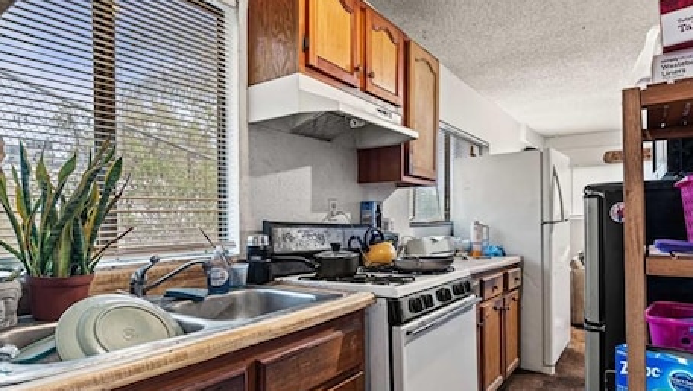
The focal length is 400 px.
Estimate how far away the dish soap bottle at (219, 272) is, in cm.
145.5
